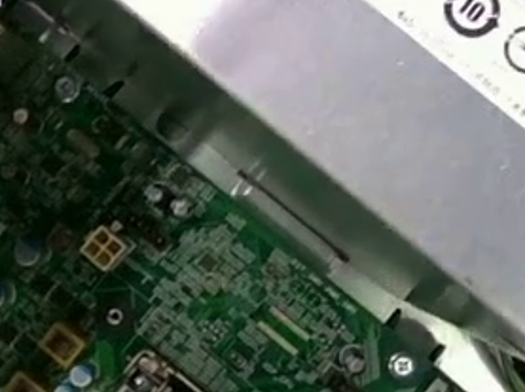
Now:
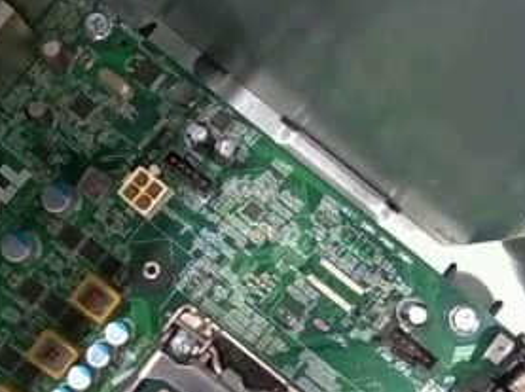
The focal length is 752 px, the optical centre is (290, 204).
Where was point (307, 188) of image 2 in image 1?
[259, 241]
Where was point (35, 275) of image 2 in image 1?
[10, 319]
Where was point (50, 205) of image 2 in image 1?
[21, 258]
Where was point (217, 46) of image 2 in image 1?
[177, 105]
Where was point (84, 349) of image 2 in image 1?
[52, 389]
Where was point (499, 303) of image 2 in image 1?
[441, 347]
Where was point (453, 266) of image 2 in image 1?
[398, 312]
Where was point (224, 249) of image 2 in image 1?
[181, 297]
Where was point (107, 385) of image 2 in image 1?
out of view
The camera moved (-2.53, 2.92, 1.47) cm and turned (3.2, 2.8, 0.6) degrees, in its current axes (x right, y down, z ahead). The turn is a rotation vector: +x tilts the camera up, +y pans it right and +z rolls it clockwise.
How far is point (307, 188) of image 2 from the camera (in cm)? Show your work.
Same point in image 1: (259, 241)
Lens distortion: small
With the camera's turn undone = (259, 241) rotated by (-3.2, -2.8, -0.6) degrees = (222, 284)
Shift in y = 284 - 188 = 96 px
Pixels from centre = 284 - 204 = 80 px
Depth = (focal length * move down - pixels from centre * move ahead) / shift = (752 * 2.92 - 80 * 1.47) / 96 = (2195.84 - 117.6) / 96 = 2078.24 / 96 = 21.6 cm
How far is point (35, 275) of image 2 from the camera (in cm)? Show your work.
Same point in image 1: (10, 319)
Lens distortion: small
With the camera's turn undone = (10, 319) rotated by (-3.2, -2.8, -0.6) degrees = (-34, 368)
Shift in y = 368 - 275 = 93 px
Pixels from centre = 368 - 204 = 164 px
Depth = (focal length * move down - pixels from centre * move ahead) / shift = (752 * 2.92 - 164 * 1.47) / 93 = (2195.84 - 241.08) / 93 = 1954.76 / 93 = 21.0 cm
